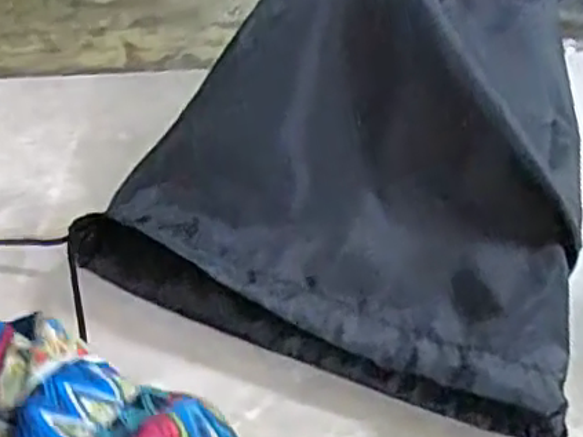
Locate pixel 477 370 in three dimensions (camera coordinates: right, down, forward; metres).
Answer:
(0.092, 0.077, 0.407)

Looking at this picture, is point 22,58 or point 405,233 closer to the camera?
point 405,233

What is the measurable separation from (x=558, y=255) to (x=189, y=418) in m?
0.26

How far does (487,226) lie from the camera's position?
46.0 cm

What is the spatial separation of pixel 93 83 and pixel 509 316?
1.022 feet

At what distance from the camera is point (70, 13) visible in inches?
24.50

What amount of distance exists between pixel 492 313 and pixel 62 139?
0.930 feet

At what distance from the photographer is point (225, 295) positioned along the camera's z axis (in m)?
0.42

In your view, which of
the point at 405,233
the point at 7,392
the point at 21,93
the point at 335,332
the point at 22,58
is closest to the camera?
the point at 7,392

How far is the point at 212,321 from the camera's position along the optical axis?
17.14 inches

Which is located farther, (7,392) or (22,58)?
(22,58)

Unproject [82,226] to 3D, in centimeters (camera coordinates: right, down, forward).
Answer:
(-11.5, 0.4, 42.4)

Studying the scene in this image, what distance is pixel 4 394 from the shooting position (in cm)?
25.0

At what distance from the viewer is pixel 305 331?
1.368ft

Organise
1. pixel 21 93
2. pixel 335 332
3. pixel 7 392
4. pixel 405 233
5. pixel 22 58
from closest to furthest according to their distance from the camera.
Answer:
pixel 7 392, pixel 335 332, pixel 405 233, pixel 21 93, pixel 22 58

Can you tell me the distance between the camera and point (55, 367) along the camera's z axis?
26.0cm

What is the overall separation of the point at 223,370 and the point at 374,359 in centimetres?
7.9

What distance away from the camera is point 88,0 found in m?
0.63

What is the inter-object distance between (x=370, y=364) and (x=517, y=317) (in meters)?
0.08

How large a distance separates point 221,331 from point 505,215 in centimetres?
17.1

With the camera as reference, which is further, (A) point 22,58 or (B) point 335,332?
(A) point 22,58

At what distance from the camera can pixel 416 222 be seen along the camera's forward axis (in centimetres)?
46.6

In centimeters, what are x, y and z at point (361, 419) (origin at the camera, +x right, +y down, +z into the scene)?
(3.6, 10.6, 41.3)
